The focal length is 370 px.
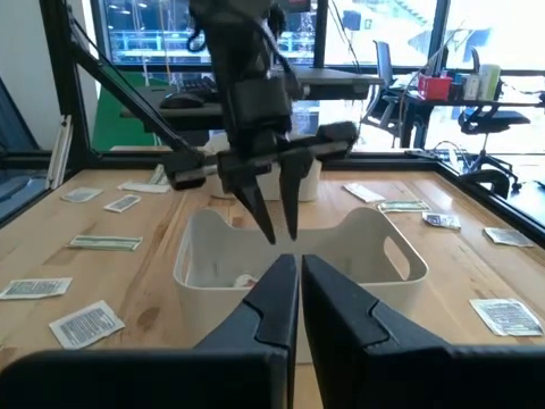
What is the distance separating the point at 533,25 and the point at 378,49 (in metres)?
1.446

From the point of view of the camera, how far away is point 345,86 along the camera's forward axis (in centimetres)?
115.6

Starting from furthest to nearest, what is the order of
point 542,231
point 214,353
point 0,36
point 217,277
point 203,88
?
point 0,36
point 203,88
point 542,231
point 217,277
point 214,353

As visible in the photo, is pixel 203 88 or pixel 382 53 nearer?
pixel 203 88

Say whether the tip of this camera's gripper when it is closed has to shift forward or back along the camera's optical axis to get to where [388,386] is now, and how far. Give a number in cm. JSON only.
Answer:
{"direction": "back", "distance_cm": 6.1}

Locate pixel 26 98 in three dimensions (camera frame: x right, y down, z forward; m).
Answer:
(-2.221, -0.959, 3.262)

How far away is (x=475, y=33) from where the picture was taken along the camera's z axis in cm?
341.5

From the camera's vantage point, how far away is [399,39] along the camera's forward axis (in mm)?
3433

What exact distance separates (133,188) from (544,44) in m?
4.222

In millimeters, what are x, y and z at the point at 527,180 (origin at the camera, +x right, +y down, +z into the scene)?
(2379, -228, 3427)

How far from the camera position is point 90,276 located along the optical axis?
39.8 cm

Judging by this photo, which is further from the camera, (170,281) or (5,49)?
(5,49)

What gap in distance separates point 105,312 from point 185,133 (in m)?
0.758

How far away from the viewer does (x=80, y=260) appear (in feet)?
1.405

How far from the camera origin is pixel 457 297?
15.06 inches

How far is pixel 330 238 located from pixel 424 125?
308.7 centimetres

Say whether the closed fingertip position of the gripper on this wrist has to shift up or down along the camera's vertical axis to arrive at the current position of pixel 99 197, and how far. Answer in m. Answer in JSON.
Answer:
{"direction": "up", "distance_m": 0.031}

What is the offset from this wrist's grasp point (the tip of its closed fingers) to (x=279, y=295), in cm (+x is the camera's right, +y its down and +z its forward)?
(-0.8, 0.0, -3.3)

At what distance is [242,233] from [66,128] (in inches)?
20.04

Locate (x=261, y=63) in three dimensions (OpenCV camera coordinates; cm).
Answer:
(-0.9, -12.3, 31.9)

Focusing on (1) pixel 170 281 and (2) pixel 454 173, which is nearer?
(1) pixel 170 281

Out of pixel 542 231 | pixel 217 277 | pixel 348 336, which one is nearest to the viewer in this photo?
pixel 348 336

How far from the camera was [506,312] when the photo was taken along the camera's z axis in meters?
0.358

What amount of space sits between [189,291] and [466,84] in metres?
2.652

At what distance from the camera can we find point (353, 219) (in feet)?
1.243

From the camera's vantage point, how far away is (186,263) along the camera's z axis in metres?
0.330

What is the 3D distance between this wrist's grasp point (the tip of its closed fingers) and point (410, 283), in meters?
0.179
